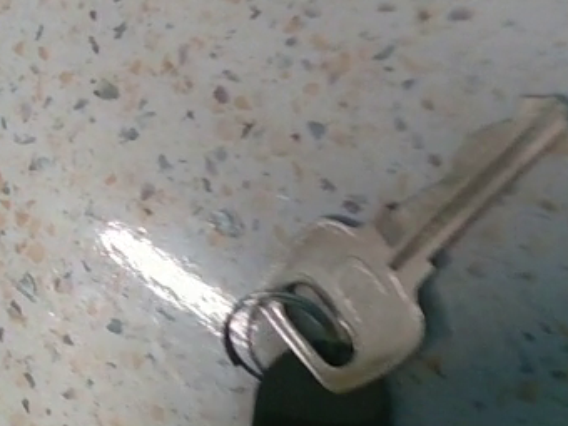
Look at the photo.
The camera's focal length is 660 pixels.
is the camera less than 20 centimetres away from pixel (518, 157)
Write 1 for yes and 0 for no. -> 1
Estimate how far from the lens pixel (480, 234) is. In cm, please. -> It's 9.1 centimetres away.
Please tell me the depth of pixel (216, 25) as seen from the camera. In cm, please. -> Somewhere near 10.4 centimetres.
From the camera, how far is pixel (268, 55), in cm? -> Approximately 10.1 centimetres.
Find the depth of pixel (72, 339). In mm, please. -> The camera is 117 millimetres from pixel (72, 339).
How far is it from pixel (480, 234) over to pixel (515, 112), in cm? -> I'd say 1.7 centimetres.
